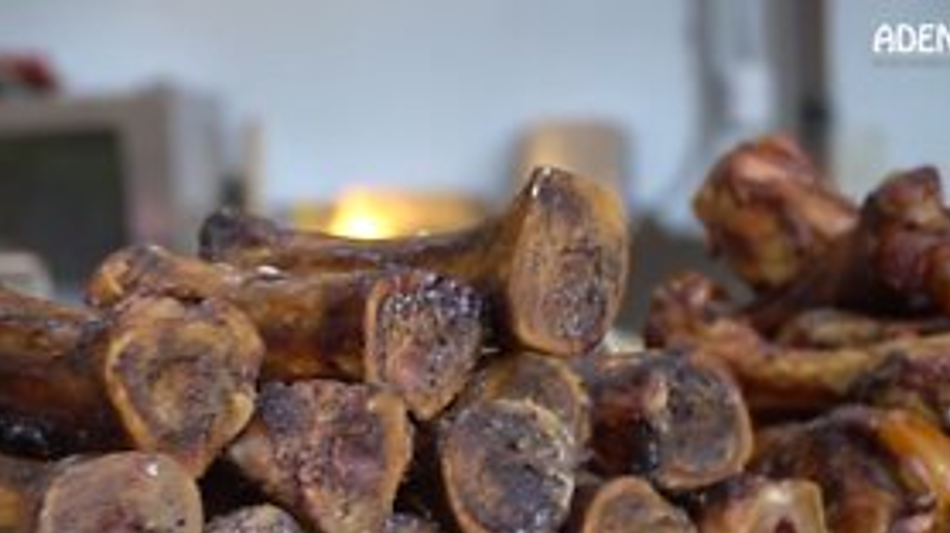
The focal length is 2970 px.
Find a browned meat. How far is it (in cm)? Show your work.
Position in the image: (497, 257)
Endpoints: (203, 240), (627, 268)
Apparent size = sqrt((627 - 203)^2 + (268 - 240)^2) = 425 px
Actual size: about 18.0 cm
Depth = focal length * actual size / apparent size = 2970 * 18.0 / 425 = 125.8 cm
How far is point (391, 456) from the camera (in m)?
1.213
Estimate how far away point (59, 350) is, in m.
1.163
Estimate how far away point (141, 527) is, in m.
1.137
